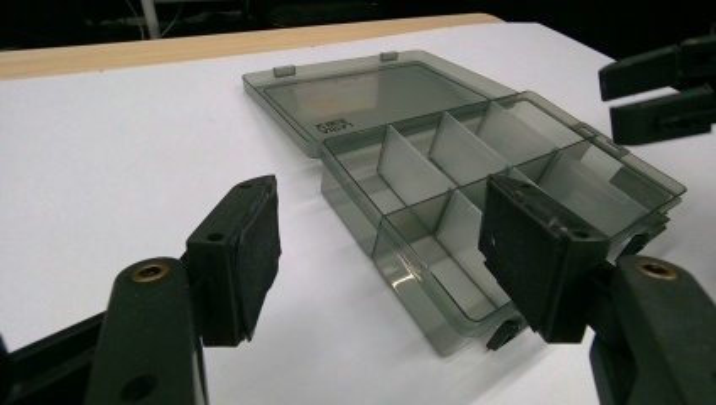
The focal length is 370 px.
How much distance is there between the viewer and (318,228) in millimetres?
221

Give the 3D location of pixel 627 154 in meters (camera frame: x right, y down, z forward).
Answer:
(0.192, -0.034, 0.256)

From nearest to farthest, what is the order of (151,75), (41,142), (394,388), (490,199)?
(490,199) → (394,388) → (41,142) → (151,75)

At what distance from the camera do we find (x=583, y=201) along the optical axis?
0.237 m

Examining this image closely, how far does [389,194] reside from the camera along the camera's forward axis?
249 mm

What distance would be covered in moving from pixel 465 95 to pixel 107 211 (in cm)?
30.2

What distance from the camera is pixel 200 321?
0.072 m

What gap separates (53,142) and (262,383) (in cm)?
21.6

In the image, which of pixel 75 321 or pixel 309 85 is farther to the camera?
pixel 309 85

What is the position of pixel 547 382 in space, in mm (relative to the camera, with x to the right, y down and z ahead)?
(92, 86, 174)

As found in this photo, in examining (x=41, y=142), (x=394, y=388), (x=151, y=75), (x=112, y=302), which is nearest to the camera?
(x=112, y=302)

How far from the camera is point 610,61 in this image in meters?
0.500

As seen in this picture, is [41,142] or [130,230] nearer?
[130,230]

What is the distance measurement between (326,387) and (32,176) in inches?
8.43

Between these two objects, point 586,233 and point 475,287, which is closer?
point 586,233

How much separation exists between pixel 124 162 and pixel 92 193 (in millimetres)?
30

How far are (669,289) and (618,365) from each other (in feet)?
0.052

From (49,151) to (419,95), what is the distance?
285 millimetres

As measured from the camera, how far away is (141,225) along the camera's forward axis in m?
0.204

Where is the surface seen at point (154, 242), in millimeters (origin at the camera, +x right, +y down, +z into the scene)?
(-109, 22, 197)

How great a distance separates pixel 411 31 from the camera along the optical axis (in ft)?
1.722

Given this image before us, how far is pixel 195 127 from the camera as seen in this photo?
27.3 cm

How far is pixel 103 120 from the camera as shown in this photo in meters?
0.263
